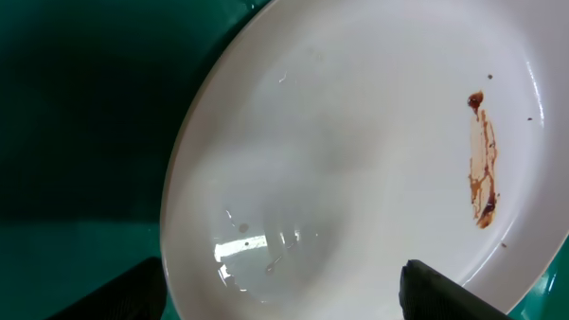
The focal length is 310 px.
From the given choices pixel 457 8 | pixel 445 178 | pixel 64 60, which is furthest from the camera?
pixel 445 178

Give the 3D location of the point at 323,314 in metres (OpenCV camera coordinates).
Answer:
(0.019, 0.075, 0.147)

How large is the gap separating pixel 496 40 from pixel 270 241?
128 mm

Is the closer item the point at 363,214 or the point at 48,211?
the point at 48,211

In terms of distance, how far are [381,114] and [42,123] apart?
0.117 m

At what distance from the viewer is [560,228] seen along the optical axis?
170 mm

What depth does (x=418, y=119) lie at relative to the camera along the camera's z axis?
0.130 meters

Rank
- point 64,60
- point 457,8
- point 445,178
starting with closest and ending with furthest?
1. point 64,60
2. point 457,8
3. point 445,178

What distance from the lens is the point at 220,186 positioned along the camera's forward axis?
0.112 m

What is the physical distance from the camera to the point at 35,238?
0.102 metres

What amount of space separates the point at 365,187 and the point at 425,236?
0.159 ft

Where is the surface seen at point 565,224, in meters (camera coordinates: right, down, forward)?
(0.158, 0.036, 0.170)

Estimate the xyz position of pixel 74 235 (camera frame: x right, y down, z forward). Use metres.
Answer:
(-0.073, 0.026, 0.106)

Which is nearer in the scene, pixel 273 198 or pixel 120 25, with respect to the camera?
pixel 120 25

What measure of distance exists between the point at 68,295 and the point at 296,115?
0.351ft

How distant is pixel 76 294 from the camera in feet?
0.368

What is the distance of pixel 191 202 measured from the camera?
0.109 m

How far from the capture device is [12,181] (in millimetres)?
96

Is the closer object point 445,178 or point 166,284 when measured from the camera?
point 166,284

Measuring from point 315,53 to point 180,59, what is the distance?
0.149ft

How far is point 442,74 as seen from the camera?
126 mm

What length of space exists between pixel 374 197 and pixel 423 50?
0.063 meters

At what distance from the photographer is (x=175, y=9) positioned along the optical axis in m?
0.095
